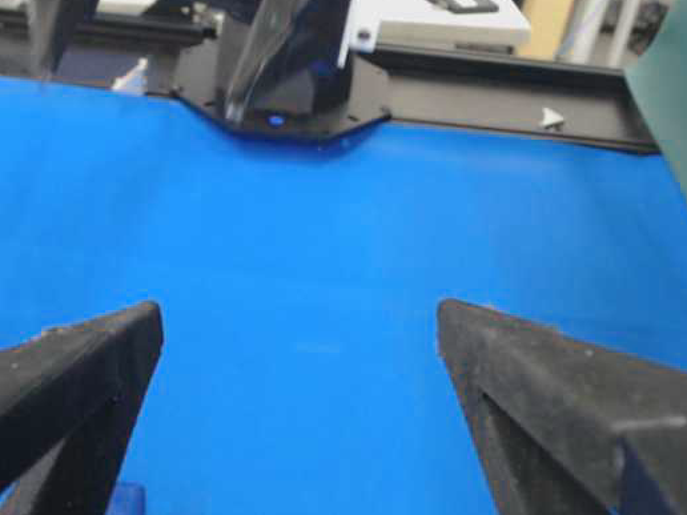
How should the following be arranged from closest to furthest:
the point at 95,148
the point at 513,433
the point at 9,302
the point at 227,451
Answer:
the point at 513,433
the point at 227,451
the point at 9,302
the point at 95,148

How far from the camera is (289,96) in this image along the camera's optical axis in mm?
738

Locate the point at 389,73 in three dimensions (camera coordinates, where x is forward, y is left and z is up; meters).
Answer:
(0.855, -0.045, 0.180)

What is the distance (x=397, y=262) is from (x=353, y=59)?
0.728 ft

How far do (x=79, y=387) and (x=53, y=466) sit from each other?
0.056 feet

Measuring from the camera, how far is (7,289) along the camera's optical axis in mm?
544

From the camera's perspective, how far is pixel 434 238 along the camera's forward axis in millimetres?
658

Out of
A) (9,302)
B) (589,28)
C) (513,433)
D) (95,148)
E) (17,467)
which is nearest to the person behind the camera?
(17,467)

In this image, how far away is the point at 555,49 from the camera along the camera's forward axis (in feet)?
7.785

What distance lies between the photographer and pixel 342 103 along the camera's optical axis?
2.505 feet

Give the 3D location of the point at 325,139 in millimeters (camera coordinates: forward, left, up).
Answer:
(726, 15, 99)

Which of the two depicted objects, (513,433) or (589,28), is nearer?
(513,433)

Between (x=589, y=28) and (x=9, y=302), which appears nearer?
(x=9, y=302)

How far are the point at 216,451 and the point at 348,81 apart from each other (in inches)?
15.55

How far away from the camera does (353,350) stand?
0.556m

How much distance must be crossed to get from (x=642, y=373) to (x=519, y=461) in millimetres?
28

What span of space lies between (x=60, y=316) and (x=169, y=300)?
7.0cm

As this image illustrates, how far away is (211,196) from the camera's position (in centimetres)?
66.3

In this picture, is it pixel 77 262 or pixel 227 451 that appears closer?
pixel 227 451

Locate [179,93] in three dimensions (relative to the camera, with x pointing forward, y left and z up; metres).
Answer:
(0.747, 0.142, 0.142)

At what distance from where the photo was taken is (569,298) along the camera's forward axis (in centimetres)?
62.7

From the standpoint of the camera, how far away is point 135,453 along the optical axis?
0.462 metres

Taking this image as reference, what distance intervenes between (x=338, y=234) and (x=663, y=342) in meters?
0.241
